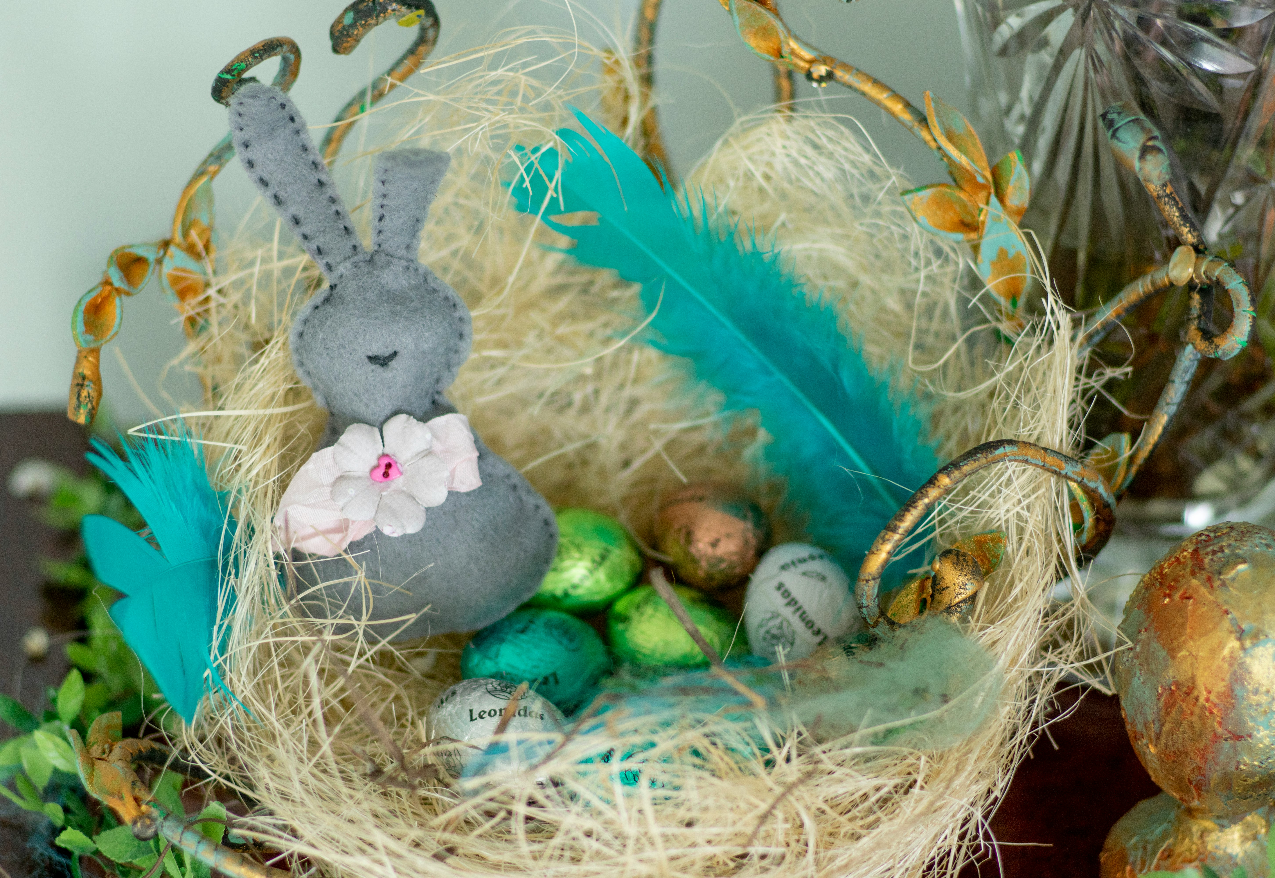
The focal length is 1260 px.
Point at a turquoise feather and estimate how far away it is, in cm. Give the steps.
Location: (743, 334)
Edges: (560, 131), (900, 502)
Span in pixels = √((900 - 560)² + (502 - 131)²) = 503 px
Real span ≈ 12.2 cm
Depth = focal length × real span / span in pixels = 1260 × 12.2 / 503 = 30.6 cm
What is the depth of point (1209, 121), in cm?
27.9
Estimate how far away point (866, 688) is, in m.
0.24
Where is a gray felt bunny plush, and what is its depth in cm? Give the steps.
Location: (390, 393)
Edges: (279, 91), (463, 630)
Span in pixels = √((463 - 279)² + (630 - 91)²) = 570 px
Real span ≈ 12.4 cm
Depth = focal length × real span / span in pixels = 1260 × 12.4 / 570 = 27.4 cm
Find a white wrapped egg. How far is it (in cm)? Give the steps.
Location: (797, 603)
Edges: (754, 654), (834, 561)
Span in pixels = √((834 - 754)² + (654 - 561)²) = 123 px
Real span ≈ 2.9 cm
Depth = focal length × real span / span in pixels = 1260 × 2.9 / 123 = 29.7 cm
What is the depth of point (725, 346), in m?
0.31
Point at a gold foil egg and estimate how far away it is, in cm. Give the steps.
Location: (712, 534)
Edges: (659, 511), (760, 556)
Span in pixels = √((760 - 659)² + (556 - 511)²) = 111 px
Real span ≈ 2.8 cm
Depth = focal length × real span / span in pixels = 1260 × 2.8 / 111 = 31.8 cm
